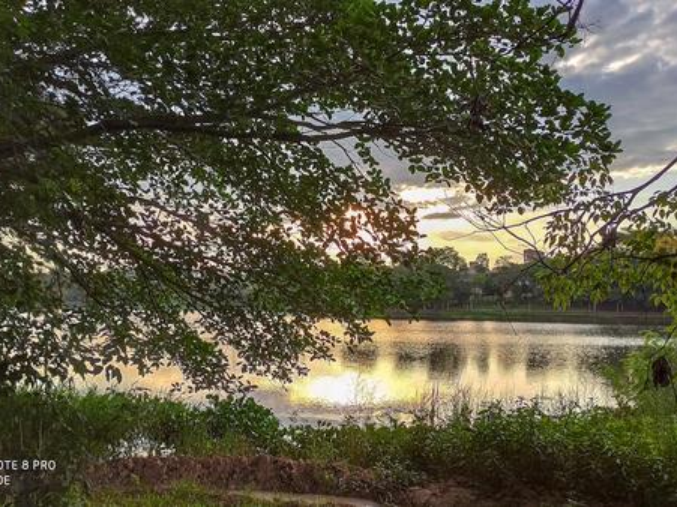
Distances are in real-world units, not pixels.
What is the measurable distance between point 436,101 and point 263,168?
1642 mm

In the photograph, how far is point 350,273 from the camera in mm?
5523

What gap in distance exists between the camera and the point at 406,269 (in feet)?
18.8

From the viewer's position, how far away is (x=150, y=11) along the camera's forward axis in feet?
15.2

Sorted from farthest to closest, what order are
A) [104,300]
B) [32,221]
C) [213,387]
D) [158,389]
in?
[158,389] → [213,387] → [104,300] → [32,221]

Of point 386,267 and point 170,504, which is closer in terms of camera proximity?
point 386,267

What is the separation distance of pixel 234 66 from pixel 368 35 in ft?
3.32

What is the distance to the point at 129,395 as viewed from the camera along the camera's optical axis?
11.3 m

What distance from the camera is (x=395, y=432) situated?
9673 millimetres

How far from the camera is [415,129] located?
4.64m

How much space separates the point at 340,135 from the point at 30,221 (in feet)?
7.63

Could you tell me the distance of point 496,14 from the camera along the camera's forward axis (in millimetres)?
4269

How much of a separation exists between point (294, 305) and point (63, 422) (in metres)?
2.87

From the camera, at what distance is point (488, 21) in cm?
429

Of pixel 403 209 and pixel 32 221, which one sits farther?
pixel 403 209

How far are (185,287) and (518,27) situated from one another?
3.43m

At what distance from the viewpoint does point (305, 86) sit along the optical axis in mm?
4709

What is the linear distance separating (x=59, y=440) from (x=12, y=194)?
3.86 feet

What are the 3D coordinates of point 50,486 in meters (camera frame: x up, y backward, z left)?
(-0.96, -2.72, 1.18)

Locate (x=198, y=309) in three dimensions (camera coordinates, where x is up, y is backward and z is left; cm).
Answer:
(-51, -599, 126)

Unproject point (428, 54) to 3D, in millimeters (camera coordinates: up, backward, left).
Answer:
(1342, -4448, -608)

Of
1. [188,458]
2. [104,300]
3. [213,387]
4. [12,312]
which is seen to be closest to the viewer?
[12,312]

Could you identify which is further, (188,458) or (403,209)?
(188,458)
